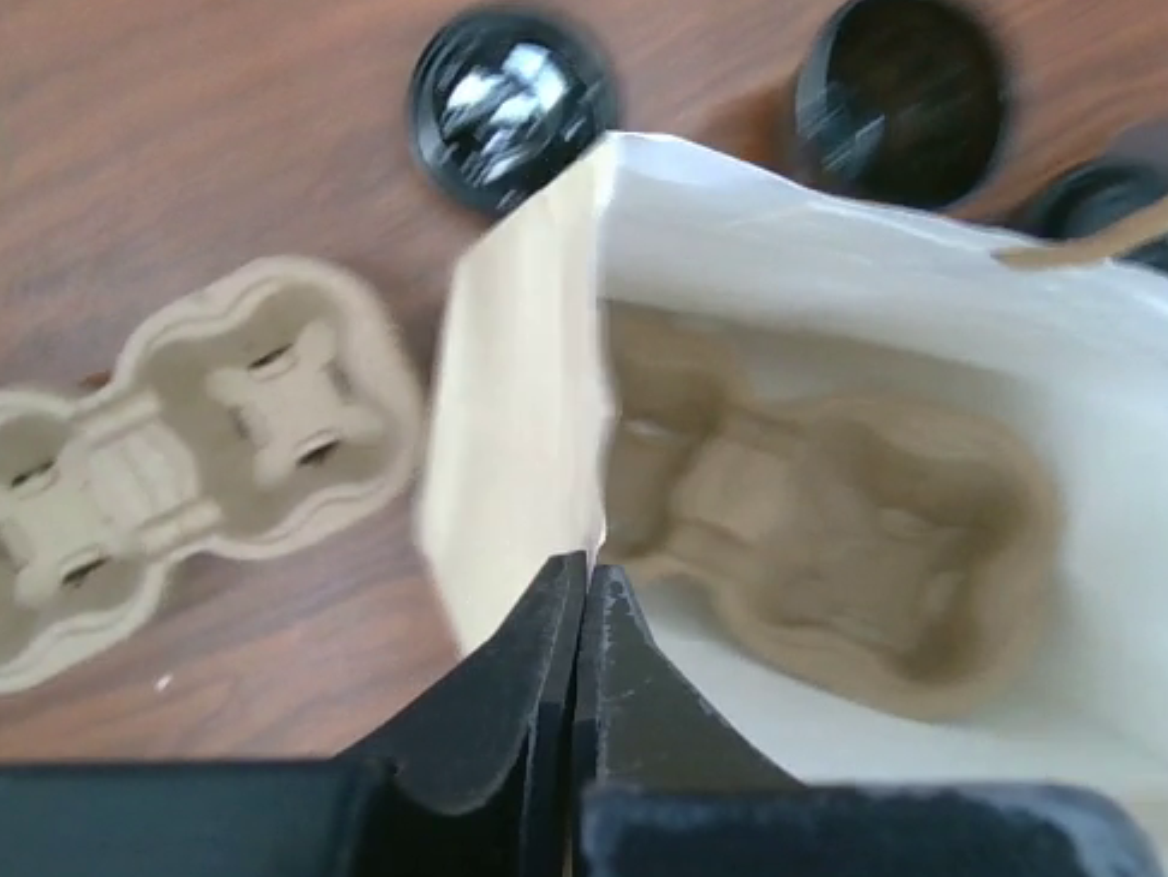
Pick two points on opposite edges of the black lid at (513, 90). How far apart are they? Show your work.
Physical size ≈ 8.8 cm
Opposite edges: (423, 167), (582, 32)
Apparent size = sqrt((582 - 423)^2 + (167 - 32)^2) = 209 px
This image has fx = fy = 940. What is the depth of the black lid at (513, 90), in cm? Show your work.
Depth = focal length * physical size / apparent size = 940 * 8.8 / 209 = 39.6 cm
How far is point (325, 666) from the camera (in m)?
0.439
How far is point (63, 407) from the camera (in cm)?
34.9
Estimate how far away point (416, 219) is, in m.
0.425
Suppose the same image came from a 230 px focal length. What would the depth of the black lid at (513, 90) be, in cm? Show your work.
Depth = focal length * physical size / apparent size = 230 * 8.8 / 209 = 9.7 cm
